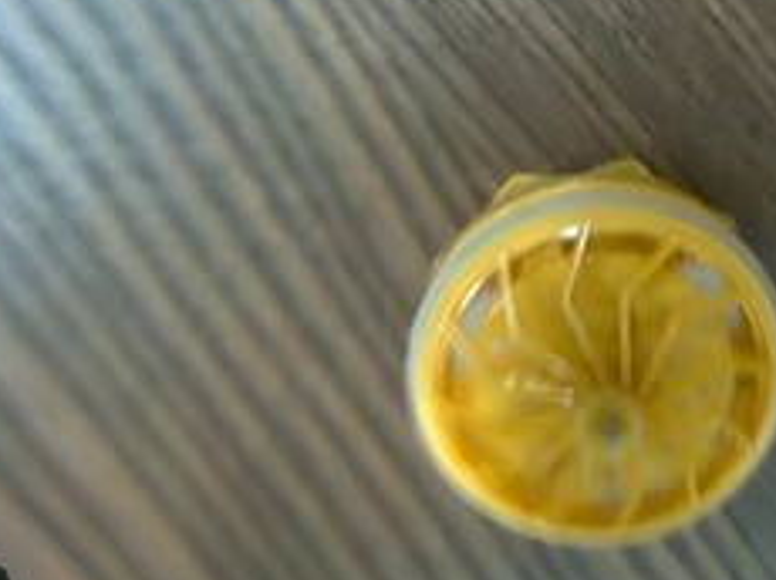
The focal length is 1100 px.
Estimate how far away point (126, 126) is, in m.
0.16
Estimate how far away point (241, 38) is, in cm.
15.4
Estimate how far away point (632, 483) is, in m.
0.15
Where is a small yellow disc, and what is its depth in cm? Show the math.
Position in the image: (602, 352)
Endpoints: (443, 257), (755, 465)
Size in pixels = √((755 − 443)² + (465 − 257)²) = 375 px
Real size ≈ 5.1 cm
Depth = focal length × real size / size in pixels = 1100 × 5.1 / 375 = 15.0 cm
